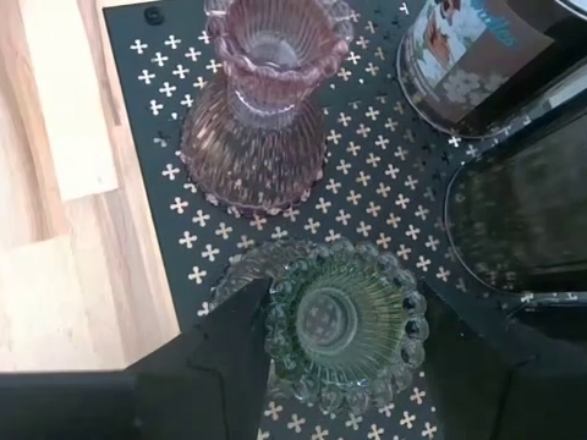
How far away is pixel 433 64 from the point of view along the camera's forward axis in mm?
179

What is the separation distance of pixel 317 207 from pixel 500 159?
0.082 metres

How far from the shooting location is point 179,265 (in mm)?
175

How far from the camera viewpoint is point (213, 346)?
0.066 m

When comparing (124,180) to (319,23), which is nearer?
(319,23)

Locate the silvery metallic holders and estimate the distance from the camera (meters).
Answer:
(585, 183), 0.118 meters

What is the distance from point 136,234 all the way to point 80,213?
0.044m

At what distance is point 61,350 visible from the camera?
28.3 centimetres

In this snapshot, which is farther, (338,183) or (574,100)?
(338,183)

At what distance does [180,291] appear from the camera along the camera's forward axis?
0.173 metres

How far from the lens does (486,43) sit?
15.0 centimetres

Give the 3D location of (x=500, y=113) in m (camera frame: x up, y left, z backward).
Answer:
(0.050, -0.097, -0.183)

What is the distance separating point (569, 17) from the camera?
0.409 feet

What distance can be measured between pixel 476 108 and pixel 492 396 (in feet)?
0.495

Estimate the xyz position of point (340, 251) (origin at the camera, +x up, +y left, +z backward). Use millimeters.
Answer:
(-8, -11, -95)

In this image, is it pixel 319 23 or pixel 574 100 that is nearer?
pixel 319 23

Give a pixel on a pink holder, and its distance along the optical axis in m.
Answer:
[262,103], 0.123 m

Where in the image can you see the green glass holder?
[333,320]

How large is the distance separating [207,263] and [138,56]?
4.10 inches

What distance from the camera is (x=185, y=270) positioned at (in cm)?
17.5
